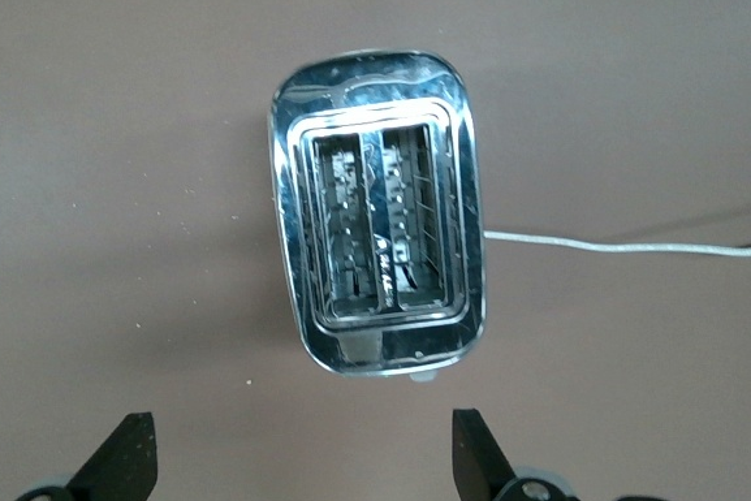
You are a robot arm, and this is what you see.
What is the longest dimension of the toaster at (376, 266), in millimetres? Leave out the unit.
247

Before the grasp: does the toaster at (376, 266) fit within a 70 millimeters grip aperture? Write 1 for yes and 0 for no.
0

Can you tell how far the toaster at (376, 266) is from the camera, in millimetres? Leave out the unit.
388

